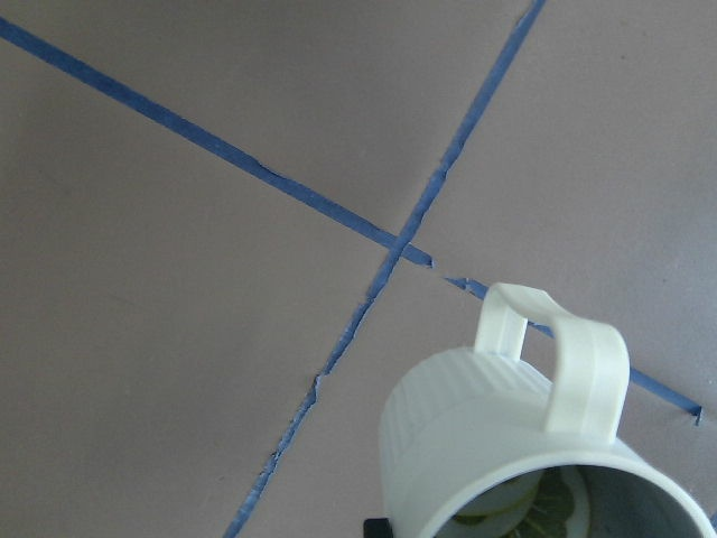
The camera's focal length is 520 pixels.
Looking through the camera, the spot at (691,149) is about 0.379 m away.
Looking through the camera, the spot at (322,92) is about 0.323 m away.
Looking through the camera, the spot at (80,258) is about 0.318 m away.
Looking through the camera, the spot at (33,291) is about 0.317 m away.
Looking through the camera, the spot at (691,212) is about 0.391 m away.
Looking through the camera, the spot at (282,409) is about 0.365 m away.
